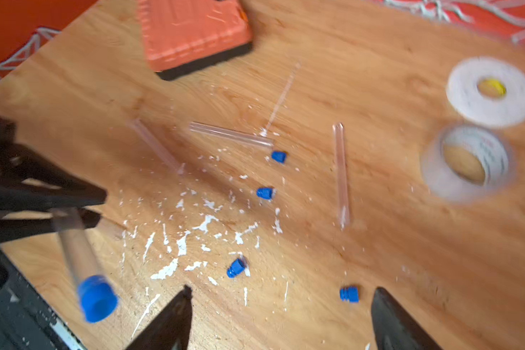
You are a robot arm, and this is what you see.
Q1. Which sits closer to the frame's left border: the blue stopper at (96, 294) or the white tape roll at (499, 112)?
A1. the blue stopper

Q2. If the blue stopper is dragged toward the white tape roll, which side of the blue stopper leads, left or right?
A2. right

